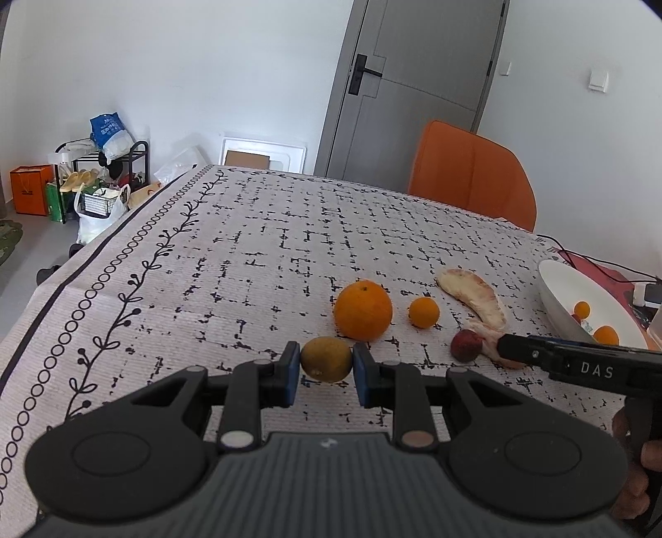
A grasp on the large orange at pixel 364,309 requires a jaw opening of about 4.0 centimetres.
